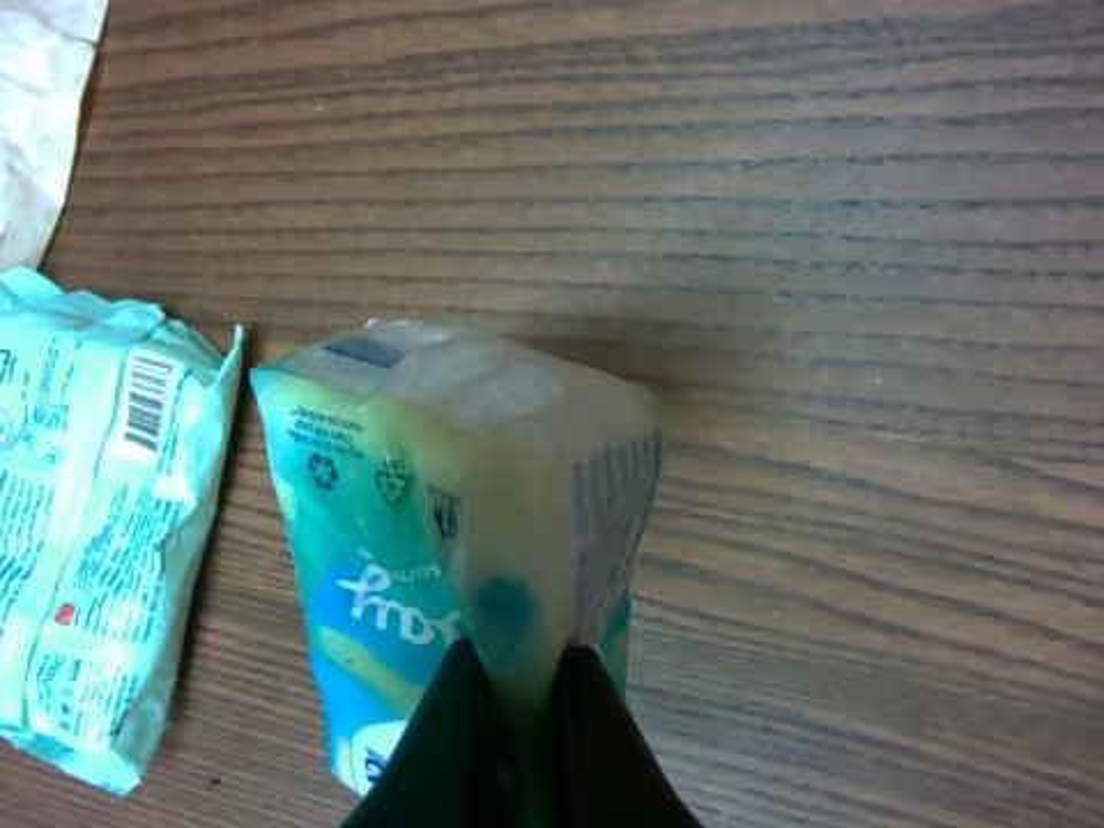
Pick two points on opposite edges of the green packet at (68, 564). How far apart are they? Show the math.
True size ≈ 12.4 cm
Opposite edges: (31, 750), (121, 302)
Size in the image = √((121 − 31)² + (750 − 302)²) = 457 px
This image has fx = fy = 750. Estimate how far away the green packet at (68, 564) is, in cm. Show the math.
Distance = focal length × true size ÷ size in the image = 750 × 12.4 ÷ 457 = 20.4 cm
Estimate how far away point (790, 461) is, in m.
0.18
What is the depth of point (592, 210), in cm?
18.7
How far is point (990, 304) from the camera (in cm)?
17.1
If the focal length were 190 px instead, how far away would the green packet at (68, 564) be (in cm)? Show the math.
Distance = focal length × true size ÷ size in the image = 190 × 12.4 ÷ 457 = 5.2 cm
